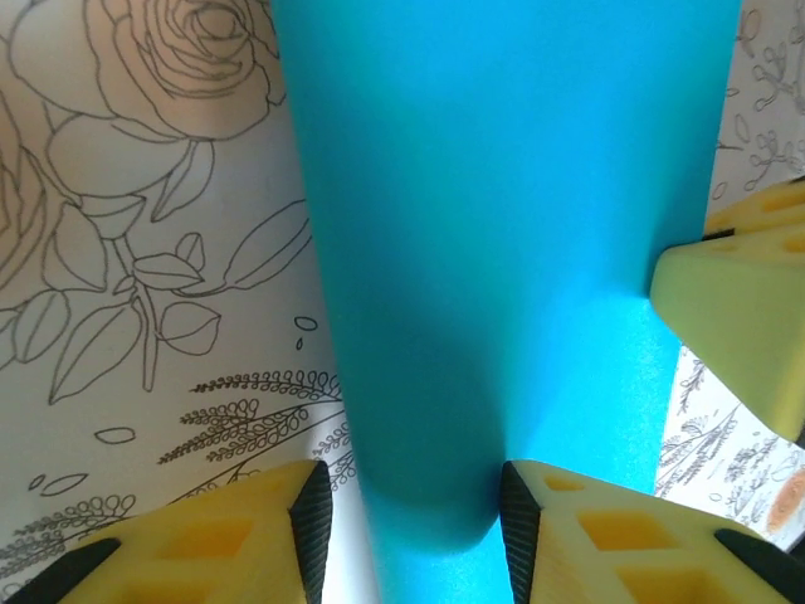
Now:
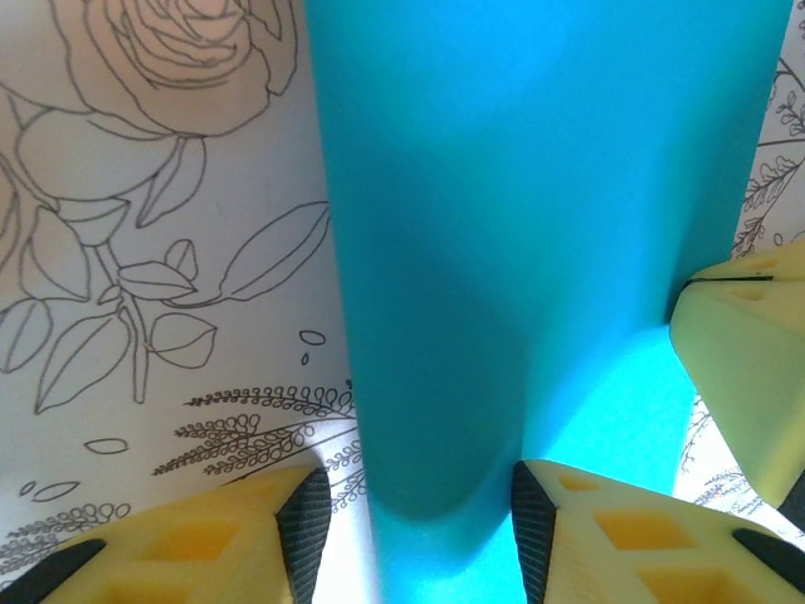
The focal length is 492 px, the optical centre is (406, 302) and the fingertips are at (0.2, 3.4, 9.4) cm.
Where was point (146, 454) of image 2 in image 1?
[152, 443]
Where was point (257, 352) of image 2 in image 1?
[256, 339]
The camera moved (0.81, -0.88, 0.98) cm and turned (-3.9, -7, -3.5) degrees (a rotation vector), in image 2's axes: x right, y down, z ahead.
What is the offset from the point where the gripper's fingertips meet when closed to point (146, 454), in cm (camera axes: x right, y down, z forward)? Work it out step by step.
Same point in image 1: (152, 443)
Lens distortion: small
Corrected for the turn = (152, 443) rotated by (3.9, 7, 3.5) degrees = (221, 388)
Shift in x = 221 - 146 = 75 px
Pixels from centre = 221 - 406 = -185 px
Depth = (focal length * move right - pixels from centre * move ahead) / shift = (492 * 0.81 - (-185) * 0.98) / 75 = (398.52 - (-181.3)) / 75 = 579.82 / 75 = 7.7 cm
Right of the camera = (x - centre x) * depth / focal length = (146 - 406) * 7.7 / 492 = -4.1 cm
Down from the camera = (y - centre y) * depth / focal length = (454 - 302) * 7.7 / 492 = 2.4 cm
Offset = (right, down, depth) - fingertips = (-4.1, 2.4, 7.7) - (0.2, 3.4, 9.4) = (-4.3, -1.0, -1.7) cm
Between the fingers? maybe
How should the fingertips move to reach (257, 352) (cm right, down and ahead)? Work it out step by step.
Same point in image 1: (256, 339)
Lens distortion: small
Corrected for the turn = (256, 339) rotated by (3.9, 7, 3.5) degrees = (319, 298)
Shift in x = 319 - 257 = 62 px
Pixels from centre = 319 - 406 = -87 px
Depth = (focal length * move right - pixels from centre * move ahead) / shift = (492 * 0.81 - (-87) * 0.98) / 62 = (398.52 - (-85.26)) / 62 = 483.78 / 62 = 7.8 cm
Right of the camera = (x - centre x) * depth / focal length = (257 - 406) * 7.8 / 492 = -2.4 cm
Down from the camera = (y - centre y) * depth / focal length = (352 - 302) * 7.8 / 492 = 0.8 cm
Offset = (right, down, depth) - fingertips = (-2.4, 0.8, 7.8) - (0.2, 3.4, 9.4) = (-2.6, -2.6, -1.6) cm
Between the fingers? no
